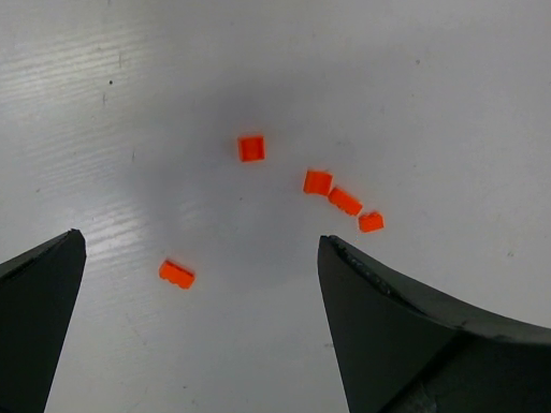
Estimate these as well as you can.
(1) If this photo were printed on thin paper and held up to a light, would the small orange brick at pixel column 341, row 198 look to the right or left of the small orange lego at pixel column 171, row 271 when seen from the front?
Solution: right
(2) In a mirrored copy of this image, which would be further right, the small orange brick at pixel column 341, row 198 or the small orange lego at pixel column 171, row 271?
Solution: the small orange lego
